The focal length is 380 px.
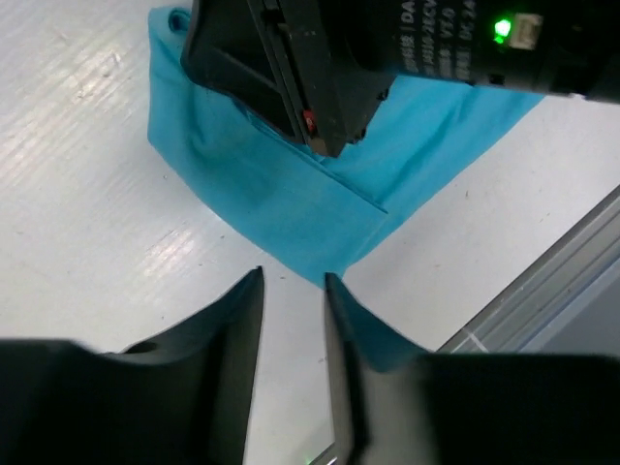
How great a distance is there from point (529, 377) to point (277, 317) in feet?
0.800

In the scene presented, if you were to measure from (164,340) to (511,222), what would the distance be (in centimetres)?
30.3

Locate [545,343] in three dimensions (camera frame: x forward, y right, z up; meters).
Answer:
(0.384, 0.243, -0.111)

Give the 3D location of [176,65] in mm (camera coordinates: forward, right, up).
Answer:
(172, -60, 78)

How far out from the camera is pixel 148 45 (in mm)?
183

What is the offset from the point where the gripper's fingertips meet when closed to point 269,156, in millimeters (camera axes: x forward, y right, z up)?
(57, -15, 60)

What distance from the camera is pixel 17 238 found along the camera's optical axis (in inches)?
7.70

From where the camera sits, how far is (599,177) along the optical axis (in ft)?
1.061

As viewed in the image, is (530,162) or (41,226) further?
(530,162)

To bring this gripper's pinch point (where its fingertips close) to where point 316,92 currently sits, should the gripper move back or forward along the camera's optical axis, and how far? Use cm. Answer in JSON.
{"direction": "back", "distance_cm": 4.2}

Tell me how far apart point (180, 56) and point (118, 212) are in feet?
0.309

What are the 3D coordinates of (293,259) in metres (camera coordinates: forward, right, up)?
(0.237, -0.010, -0.015)

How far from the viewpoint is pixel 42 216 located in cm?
19.5

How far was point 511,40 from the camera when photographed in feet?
0.253

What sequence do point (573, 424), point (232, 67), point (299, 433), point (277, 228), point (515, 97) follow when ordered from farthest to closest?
point (299, 433) → point (515, 97) → point (277, 228) → point (232, 67) → point (573, 424)

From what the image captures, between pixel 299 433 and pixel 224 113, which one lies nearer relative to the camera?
pixel 224 113

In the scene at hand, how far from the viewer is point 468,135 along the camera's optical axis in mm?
247

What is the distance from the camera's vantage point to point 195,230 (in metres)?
0.225

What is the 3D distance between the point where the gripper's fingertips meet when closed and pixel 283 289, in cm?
11.4

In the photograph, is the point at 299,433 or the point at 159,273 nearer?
the point at 159,273

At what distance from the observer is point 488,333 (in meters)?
0.351

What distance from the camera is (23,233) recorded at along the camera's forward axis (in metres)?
0.196

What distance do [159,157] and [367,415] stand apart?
7.34 inches

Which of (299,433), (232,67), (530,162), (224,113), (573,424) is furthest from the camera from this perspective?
(299,433)

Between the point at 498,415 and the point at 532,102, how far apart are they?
11.07 inches

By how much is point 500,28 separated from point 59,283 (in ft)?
0.768

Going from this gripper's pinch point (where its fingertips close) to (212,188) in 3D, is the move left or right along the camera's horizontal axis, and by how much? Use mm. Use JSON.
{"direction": "left", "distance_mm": 45}
